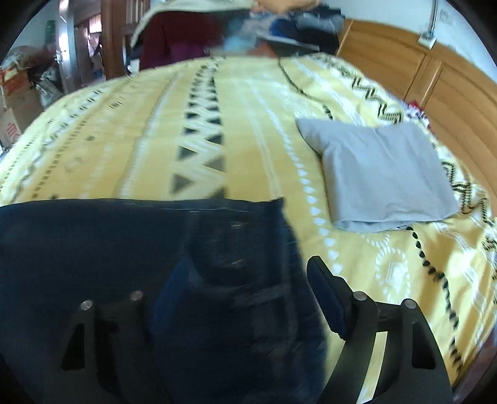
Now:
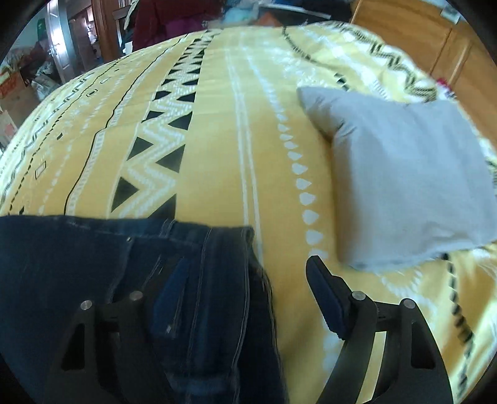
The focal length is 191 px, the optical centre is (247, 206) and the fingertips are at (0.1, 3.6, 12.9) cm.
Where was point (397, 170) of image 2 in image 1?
[366, 171]
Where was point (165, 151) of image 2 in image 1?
[209, 158]
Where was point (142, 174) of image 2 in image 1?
[193, 172]
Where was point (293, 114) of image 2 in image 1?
[295, 138]
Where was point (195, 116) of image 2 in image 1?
[226, 136]
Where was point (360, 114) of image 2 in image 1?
[341, 138]
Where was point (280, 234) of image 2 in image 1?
[295, 208]
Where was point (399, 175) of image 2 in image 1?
[367, 174]
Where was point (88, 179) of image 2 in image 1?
[139, 173]
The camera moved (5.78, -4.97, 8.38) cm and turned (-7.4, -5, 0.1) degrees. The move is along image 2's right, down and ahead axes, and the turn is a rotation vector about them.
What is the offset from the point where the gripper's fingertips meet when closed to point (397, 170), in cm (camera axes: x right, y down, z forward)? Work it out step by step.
Same point in image 1: (366, 171)
Lens distortion: significant, but it mostly cancels in the depth
Without the rotation = (366, 171) rotated by (7.4, 5, -0.1) degrees = (395, 141)
Parallax in y = 141 - 170 = -29 px
Pixels from centre = 141 - 206 = -65 px
Depth = (focal length × move down - pixels from centre × move ahead) / parallax = (191 × (-4.97) - (-65) × 8.38) / (-29) = (-949.27 - (-544.7)) / (-29) = -404.57 / (-29) = 14.0 cm
Right of the camera ≈ 14.5 cm
Down from the camera ≈ -3.5 cm
From the fingertips = (right, down, depth) - fingertips = (14.5, -3.5, 14.0) - (0.1, 3.6, 12.9) = (14.4, -7.1, 1.1) cm
Between the fingers? no
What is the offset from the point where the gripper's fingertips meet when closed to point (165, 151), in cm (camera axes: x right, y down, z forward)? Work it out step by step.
Same point in image 1: (209, 158)
Lens distortion: too large to triangulate
Depth ≈ 19.6 cm
Right of the camera ≈ -9.2 cm
Down from the camera ≈ -6.2 cm
From the fingertips = (right, down, depth) - fingertips = (-9.2, -6.2, 19.6) - (0.1, 3.6, 12.9) = (-9.3, -9.8, 6.7) cm
Between the fingers? no
